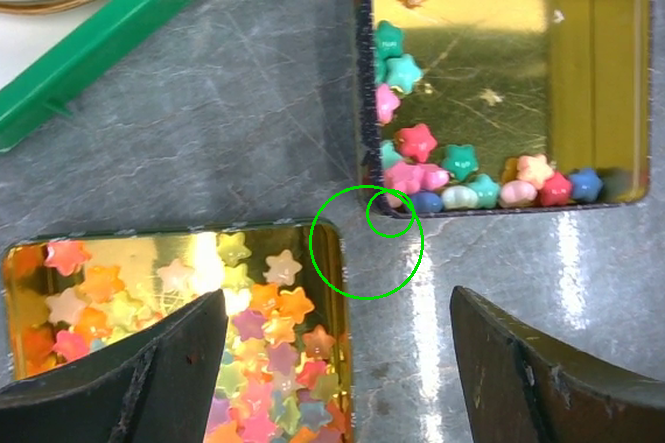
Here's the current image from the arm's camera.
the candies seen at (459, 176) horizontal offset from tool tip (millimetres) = 77 right
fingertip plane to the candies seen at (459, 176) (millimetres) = 139
